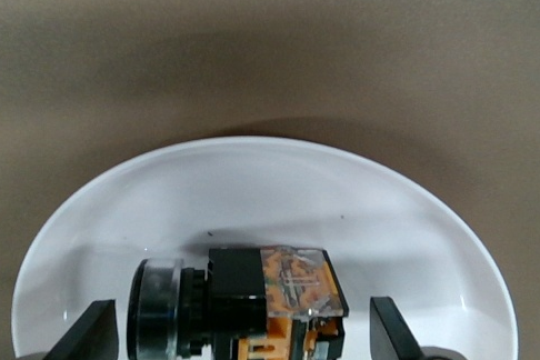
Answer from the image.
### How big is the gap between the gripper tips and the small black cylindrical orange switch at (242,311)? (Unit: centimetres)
3.5 centimetres in a straight line.

